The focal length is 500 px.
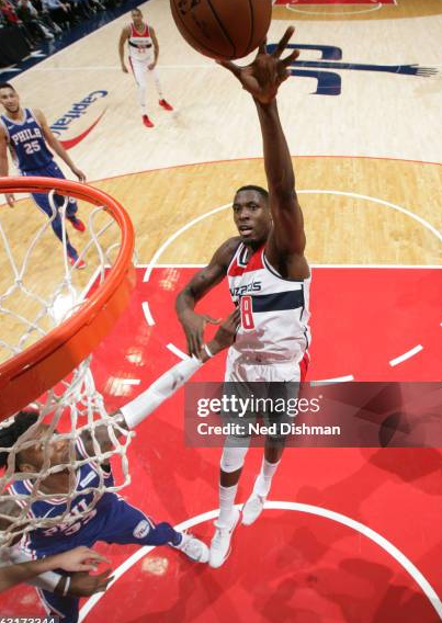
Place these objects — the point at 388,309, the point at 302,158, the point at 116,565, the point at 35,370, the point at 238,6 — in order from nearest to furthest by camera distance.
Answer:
the point at 35,370 → the point at 238,6 → the point at 116,565 → the point at 388,309 → the point at 302,158

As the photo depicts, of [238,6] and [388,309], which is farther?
[388,309]

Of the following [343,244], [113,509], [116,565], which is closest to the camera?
[113,509]

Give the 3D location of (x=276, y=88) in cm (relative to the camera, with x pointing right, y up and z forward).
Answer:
(18, 73, 162)

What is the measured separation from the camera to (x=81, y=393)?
8.73 feet

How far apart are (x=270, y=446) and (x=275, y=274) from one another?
1.07 meters

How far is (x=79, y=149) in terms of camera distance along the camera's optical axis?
26.5 ft

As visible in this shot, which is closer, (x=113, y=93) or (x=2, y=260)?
(x=2, y=260)

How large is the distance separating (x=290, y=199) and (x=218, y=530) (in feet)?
6.61

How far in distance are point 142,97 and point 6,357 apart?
587cm

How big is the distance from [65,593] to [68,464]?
667mm

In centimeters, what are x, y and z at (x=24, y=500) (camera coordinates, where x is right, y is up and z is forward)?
(-80, -77, 203)

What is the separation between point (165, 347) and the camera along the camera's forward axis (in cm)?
434

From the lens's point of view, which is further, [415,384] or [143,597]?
[415,384]

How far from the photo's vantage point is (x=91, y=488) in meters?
2.22

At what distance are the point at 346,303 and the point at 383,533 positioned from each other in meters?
2.18

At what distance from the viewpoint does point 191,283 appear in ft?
9.05

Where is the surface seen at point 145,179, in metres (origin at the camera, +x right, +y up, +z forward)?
(-1.09, 1.90, 7.11)

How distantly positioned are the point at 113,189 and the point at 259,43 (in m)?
5.15

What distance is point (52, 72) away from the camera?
11.7 metres

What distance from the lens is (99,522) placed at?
95.4 inches

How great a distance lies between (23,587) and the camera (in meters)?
2.88

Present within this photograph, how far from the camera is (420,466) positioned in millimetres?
3291
